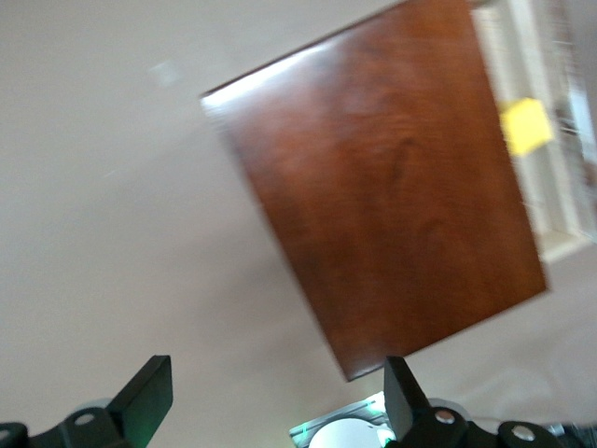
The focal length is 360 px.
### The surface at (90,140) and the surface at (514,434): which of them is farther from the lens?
The surface at (90,140)

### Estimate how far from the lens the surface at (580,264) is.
641 millimeters

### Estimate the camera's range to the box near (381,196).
360 millimeters

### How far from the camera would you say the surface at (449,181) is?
363 millimeters

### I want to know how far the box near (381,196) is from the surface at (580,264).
515 millimeters

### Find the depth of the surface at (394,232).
371 millimeters

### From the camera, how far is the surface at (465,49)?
332 millimeters

